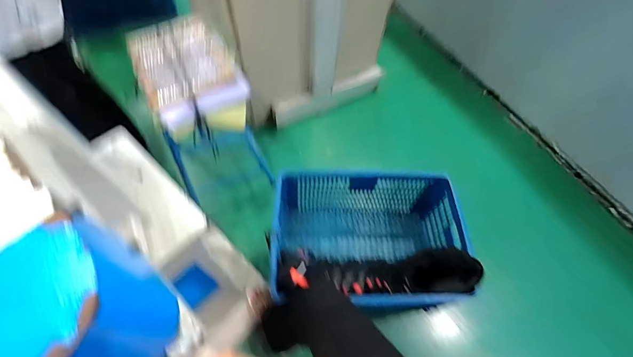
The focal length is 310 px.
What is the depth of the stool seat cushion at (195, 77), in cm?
92.5
